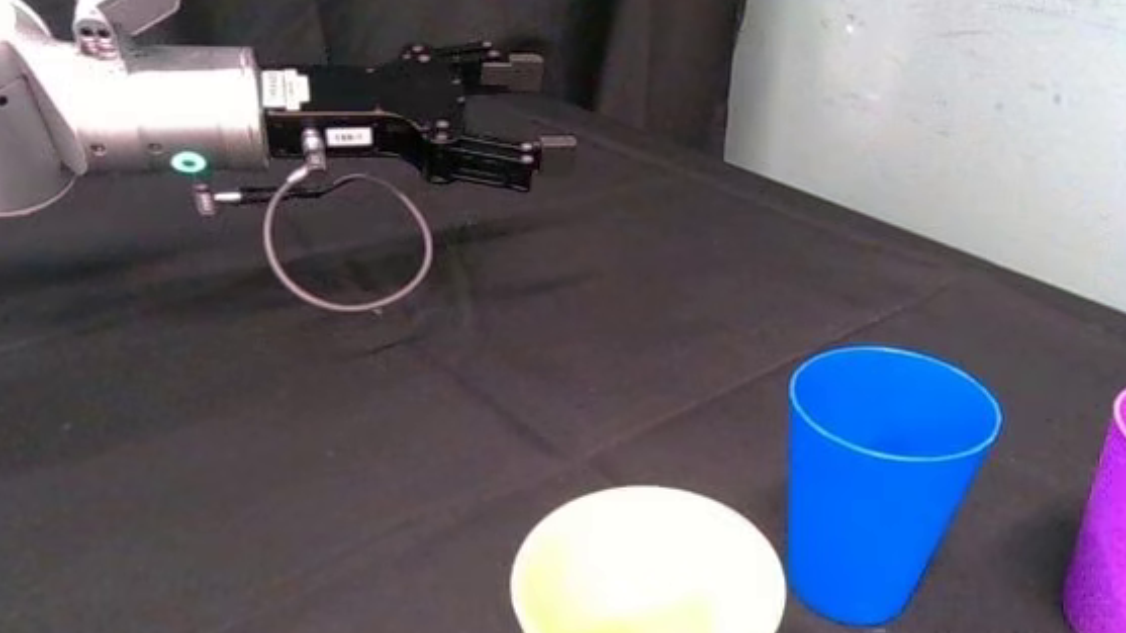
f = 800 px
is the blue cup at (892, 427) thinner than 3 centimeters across No.
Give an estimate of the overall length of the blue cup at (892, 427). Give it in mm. 95 millimeters.
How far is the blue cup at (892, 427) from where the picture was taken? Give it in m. 0.28 meters.
